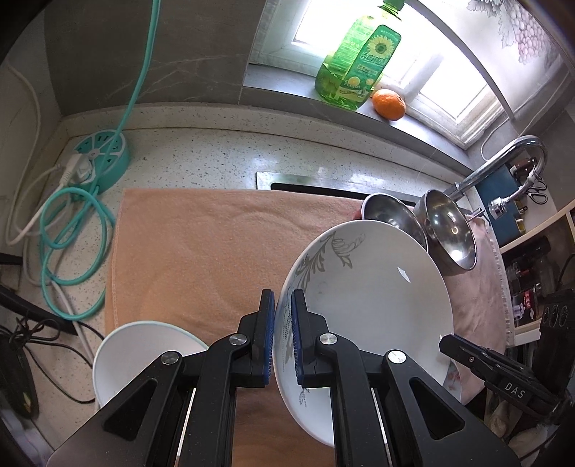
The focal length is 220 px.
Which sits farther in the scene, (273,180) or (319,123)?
(319,123)

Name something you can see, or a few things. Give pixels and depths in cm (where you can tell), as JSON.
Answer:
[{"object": "teal power strip", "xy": [103, 157]}, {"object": "orange", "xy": [388, 103], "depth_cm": 35.7}, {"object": "white bowl", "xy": [142, 352], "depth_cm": 12.4}, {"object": "peach towel", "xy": [201, 244], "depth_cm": 22.0}, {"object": "green soap bottle", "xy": [359, 56], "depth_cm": 24.7}]

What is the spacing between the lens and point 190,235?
220mm

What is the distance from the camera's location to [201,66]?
24.2 cm

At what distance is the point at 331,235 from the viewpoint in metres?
0.15

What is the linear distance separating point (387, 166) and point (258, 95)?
1.060 ft

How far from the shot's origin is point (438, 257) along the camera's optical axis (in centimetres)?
25.6

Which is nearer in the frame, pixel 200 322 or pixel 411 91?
pixel 200 322

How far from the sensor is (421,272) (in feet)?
0.59

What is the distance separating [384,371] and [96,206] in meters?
0.30

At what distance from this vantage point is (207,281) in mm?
205

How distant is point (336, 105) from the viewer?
0.35 meters

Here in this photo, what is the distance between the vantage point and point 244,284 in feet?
0.71

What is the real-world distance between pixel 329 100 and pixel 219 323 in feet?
1.24

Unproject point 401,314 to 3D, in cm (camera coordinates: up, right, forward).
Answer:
(-7.3, 10.4, 17.2)

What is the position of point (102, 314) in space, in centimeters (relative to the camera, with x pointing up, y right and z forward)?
(-9.2, -21.2, 17.6)

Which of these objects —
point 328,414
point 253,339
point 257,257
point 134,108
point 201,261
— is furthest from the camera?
point 134,108

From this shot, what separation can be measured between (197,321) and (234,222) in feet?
0.38
